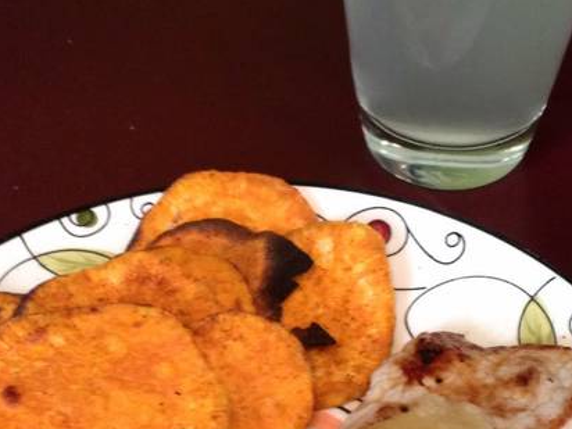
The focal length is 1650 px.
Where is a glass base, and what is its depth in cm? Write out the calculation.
Location: (444, 157)
Endpoints: (368, 150), (518, 163)
Size in pixels = sqrt((518 - 368)^2 + (163 - 150)^2) = 151 px
Physical size: about 4.9 cm
Depth = focal length * physical size / size in pixels = 1650 * 4.9 / 151 = 53.5 cm
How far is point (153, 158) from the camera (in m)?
0.567
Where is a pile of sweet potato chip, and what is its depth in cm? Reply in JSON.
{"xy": [106, 418], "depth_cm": 43.5}
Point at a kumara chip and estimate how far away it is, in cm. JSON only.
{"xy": [100, 401], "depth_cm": 43.8}
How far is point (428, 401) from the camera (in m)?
0.448
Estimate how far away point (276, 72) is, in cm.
60.4
